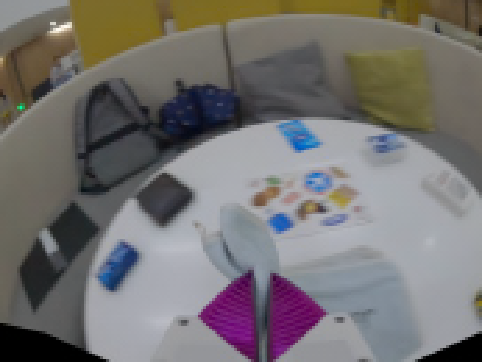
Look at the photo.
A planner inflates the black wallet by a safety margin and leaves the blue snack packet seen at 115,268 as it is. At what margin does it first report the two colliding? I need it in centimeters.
Approximately 7.1 cm.
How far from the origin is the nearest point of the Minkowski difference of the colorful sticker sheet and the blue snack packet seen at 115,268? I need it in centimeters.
Approximately 22.2 cm.
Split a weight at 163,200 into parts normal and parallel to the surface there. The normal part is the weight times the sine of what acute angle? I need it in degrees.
Approximately 87°.
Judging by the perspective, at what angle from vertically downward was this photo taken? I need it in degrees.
Approximately 48°.
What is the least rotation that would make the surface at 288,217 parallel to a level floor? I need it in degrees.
Approximately 2°.
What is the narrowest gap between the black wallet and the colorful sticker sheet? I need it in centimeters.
Approximately 10.4 cm.
